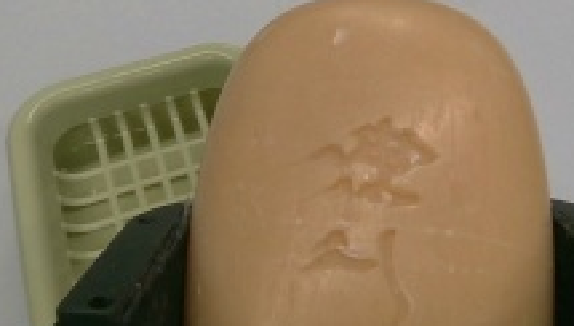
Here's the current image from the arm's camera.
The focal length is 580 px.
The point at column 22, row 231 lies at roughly 7 inches from the camera.
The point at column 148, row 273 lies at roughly 3 inches from the camera.
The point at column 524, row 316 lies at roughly 3 inches from the camera.
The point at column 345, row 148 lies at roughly 3 inches from the camera.
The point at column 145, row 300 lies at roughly 3 inches from the camera.
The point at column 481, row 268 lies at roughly 3 inches from the camera.
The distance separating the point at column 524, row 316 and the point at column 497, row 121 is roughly 1 inch.
